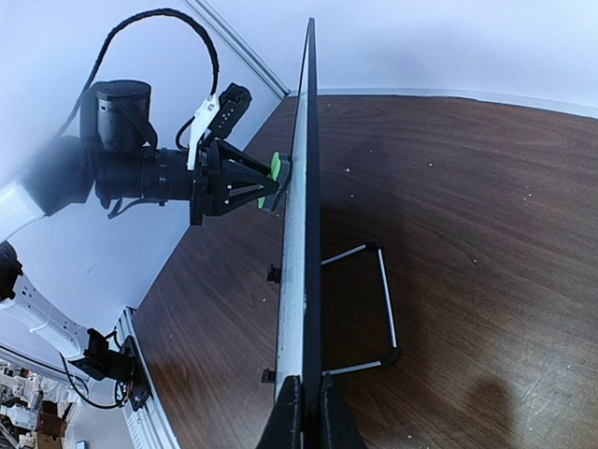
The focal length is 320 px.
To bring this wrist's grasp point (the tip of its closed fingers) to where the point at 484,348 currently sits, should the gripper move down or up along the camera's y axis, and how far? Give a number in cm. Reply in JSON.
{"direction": "down", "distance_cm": 6.6}

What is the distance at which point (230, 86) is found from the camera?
0.944 feet

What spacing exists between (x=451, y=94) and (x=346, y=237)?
0.290m

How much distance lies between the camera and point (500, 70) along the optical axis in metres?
0.352

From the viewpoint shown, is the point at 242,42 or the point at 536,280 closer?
the point at 536,280

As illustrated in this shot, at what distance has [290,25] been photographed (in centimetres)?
55.6

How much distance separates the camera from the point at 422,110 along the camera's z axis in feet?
1.535

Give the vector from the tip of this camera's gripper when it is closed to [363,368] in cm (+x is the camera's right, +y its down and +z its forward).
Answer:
(6.3, 10.3, 22.4)

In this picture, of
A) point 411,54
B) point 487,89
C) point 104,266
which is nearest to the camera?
point 487,89

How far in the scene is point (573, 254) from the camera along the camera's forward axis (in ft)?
0.771

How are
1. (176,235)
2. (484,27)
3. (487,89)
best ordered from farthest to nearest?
(176,235)
(487,89)
(484,27)

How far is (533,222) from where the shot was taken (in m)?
0.280

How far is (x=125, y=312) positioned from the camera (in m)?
0.735

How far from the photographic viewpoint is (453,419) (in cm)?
23.4

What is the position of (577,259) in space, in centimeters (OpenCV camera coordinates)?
(27.2, 3.6, 23.0)

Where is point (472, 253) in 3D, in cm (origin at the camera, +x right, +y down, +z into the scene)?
(18.4, 3.3, 31.2)

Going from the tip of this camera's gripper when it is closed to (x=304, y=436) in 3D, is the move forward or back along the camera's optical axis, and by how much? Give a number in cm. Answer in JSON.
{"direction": "back", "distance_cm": 2.2}

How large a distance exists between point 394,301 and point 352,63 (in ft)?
1.486

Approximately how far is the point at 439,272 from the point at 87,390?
93.5cm

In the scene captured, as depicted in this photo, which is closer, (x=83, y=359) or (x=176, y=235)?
(x=83, y=359)

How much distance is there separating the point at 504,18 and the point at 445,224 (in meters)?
0.274

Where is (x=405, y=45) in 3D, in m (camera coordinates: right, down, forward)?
(0.162, -0.283, 0.434)

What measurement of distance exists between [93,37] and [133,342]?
702 mm

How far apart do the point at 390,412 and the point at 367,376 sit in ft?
0.159

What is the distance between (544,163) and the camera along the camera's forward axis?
29.9 cm

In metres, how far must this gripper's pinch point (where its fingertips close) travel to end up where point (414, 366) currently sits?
0.243
